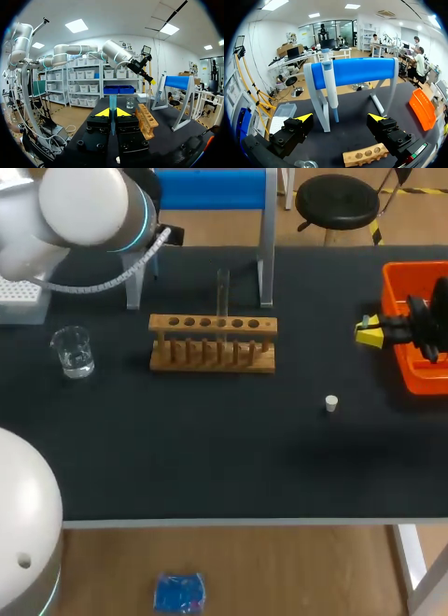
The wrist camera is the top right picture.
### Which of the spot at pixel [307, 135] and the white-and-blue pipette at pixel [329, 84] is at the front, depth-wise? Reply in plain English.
Depth-wise, of the spot at pixel [307, 135] and the white-and-blue pipette at pixel [329, 84], the nearer is the white-and-blue pipette at pixel [329, 84].

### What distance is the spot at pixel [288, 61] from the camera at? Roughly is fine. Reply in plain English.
From the viewpoint of this photo, the spot at pixel [288, 61] is 135 cm away.

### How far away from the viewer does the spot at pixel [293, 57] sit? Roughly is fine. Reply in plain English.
Seen from the camera, the spot at pixel [293, 57] lies at a depth of 146 cm.

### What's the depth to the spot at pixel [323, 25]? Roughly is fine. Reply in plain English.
The z-distance from the camera to the spot at pixel [323, 25] is 206 cm.

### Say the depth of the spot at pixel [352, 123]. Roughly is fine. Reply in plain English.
From the lens, the spot at pixel [352, 123] is about 31 cm away.

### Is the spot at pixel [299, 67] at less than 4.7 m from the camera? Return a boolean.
true

